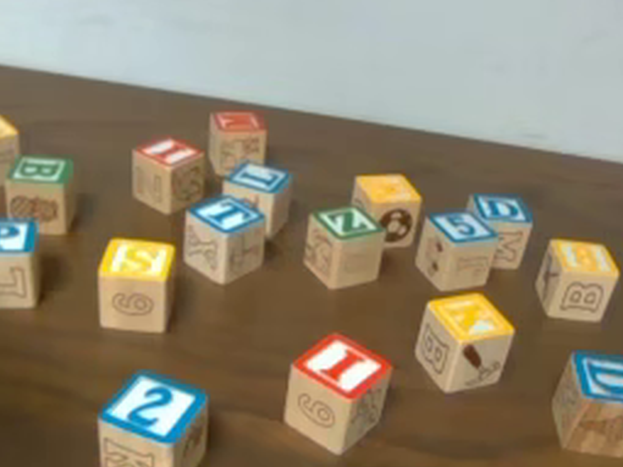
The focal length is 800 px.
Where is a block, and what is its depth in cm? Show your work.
Pixel: (340, 377)
Opposite edges: (291, 366), (380, 417)
Span in the image = √((380 - 291)² + (417 - 366)²) = 103 px
Real span ≈ 4.3 cm
Depth = focal length · real span / span in the image = 800 · 4.3 / 103 = 33.4 cm
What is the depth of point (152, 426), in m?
0.275
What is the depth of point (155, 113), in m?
0.562
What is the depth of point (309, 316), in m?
0.391
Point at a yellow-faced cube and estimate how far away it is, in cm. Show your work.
Pixel: (465, 331)
Opposite edges: (449, 392), (478, 294)
Span in the image = √((478 - 449)² + (392 - 294)²) = 102 px
Real span ≈ 4.7 cm
Depth = focal length · real span / span in the image = 800 · 4.7 / 102 = 36.9 cm
